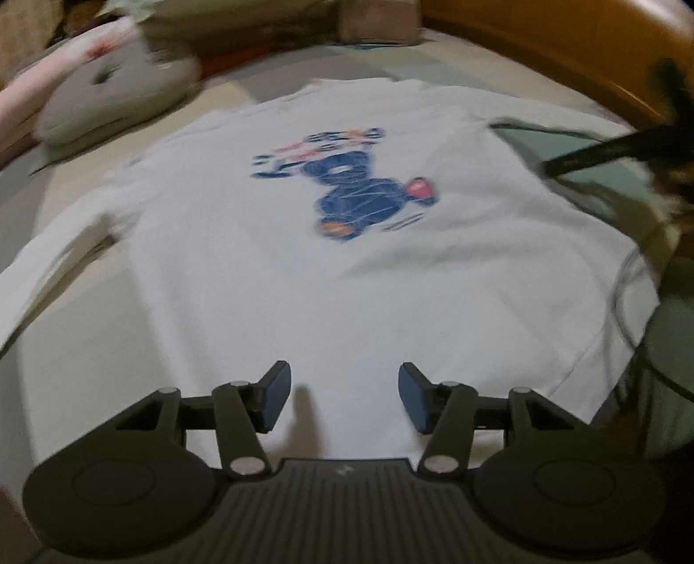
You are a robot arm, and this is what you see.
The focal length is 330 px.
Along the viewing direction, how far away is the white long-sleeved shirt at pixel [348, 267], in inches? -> Maybe 8.9 inches.
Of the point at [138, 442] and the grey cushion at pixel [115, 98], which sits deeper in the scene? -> the grey cushion at pixel [115, 98]
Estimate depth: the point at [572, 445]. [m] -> 0.057 metres.
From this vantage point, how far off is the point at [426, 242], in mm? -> Maybe 241 millimetres.
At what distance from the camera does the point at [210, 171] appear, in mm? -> Somewhere near 302 millimetres.
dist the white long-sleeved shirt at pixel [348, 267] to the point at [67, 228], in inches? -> Around 12.0 inches, point to point.
